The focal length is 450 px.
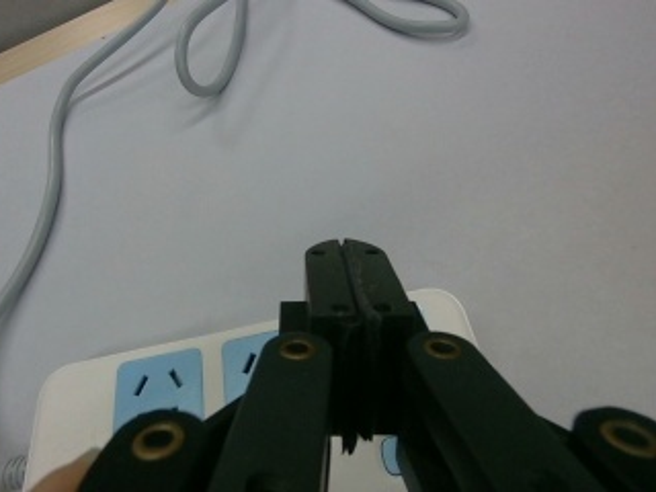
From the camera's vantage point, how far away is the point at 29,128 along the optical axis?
298 mm

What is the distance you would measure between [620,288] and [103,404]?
0.210 metres

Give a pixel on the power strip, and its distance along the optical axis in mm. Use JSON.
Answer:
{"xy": [162, 388], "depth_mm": 160}

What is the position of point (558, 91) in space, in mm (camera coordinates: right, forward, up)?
(128, 252, 86)

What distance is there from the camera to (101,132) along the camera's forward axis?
28.5cm

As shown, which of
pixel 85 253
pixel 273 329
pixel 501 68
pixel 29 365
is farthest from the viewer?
pixel 501 68

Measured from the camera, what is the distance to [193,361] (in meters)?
0.163

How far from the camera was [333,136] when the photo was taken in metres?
0.256

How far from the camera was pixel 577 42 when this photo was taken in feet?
0.892

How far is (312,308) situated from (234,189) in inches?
6.84

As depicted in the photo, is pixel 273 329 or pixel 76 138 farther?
pixel 76 138

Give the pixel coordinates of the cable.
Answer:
(46, 206)

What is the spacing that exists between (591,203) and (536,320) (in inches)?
2.65

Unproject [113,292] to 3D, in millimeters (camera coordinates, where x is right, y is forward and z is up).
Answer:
(-109, 219, -23)

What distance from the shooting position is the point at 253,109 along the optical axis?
0.907 ft

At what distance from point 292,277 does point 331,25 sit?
19.9 centimetres

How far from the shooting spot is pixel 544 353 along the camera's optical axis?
0.587 feet

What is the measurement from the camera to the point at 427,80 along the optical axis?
27.0cm

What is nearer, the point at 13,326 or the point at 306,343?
the point at 306,343
